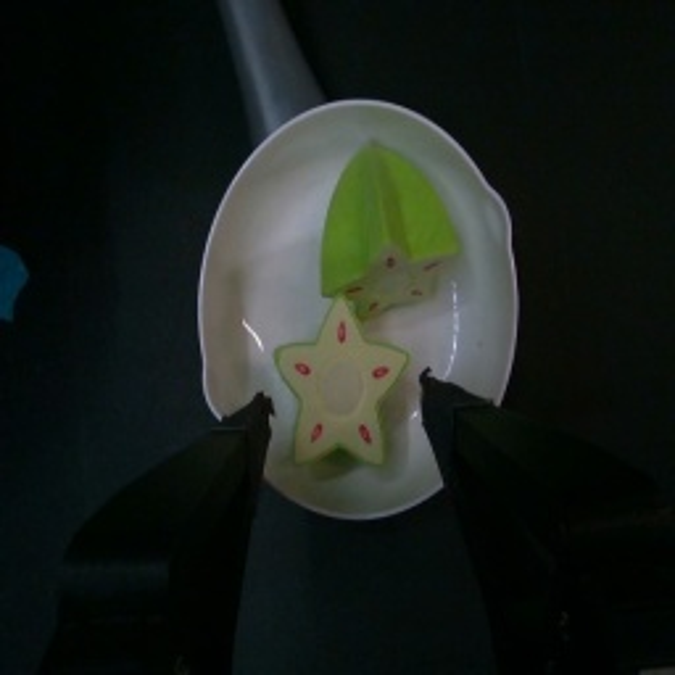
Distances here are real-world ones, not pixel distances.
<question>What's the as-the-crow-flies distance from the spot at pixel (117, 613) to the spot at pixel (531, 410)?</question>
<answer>6.0 inches</answer>
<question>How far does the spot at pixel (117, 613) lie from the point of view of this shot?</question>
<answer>2.7 inches</answer>
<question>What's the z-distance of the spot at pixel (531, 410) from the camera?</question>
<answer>6.6 inches</answer>
